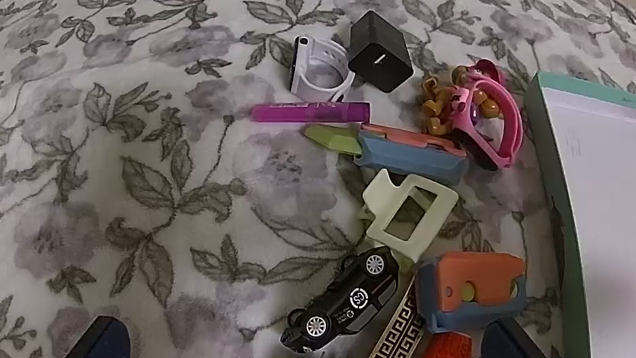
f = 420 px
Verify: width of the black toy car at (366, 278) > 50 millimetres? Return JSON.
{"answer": false}
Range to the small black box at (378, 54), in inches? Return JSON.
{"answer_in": 10.9}
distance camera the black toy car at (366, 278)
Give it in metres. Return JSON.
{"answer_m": 0.207}
